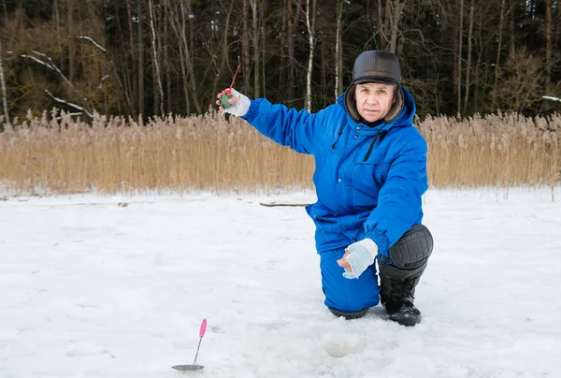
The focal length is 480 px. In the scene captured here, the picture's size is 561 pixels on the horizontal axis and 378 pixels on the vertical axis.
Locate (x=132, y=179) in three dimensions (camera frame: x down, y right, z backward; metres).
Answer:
(-0.11, -1.73, -5.62)

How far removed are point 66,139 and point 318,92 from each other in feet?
44.9

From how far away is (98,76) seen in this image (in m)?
16.2

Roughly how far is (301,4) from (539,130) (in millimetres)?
12757

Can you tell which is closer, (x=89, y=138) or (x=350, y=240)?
(x=350, y=240)

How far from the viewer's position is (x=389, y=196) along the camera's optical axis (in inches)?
72.2

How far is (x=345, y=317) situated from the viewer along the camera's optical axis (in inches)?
82.7

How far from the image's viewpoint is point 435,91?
619 inches

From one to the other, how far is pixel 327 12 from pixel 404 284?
615 inches

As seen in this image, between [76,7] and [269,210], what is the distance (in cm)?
1724

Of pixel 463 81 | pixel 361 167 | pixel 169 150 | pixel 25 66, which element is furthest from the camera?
pixel 463 81

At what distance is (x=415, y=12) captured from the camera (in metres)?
17.5

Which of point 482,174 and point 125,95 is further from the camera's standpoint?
point 125,95

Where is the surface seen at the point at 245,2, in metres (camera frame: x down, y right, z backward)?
(-5.40, -1.02, -13.91)

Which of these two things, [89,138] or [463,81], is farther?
[463,81]

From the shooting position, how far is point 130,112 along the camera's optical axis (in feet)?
59.0

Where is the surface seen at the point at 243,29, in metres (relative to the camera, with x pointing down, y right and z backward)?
(-4.98, -1.15, -14.99)

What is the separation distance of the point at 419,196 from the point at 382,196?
0.61ft

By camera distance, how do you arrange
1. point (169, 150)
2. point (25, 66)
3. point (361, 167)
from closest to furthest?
point (361, 167) < point (169, 150) < point (25, 66)

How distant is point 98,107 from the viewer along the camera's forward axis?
16.4 m

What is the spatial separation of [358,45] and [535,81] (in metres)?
6.07

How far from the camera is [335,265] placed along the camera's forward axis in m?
2.16

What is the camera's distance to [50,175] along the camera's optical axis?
5.59 meters
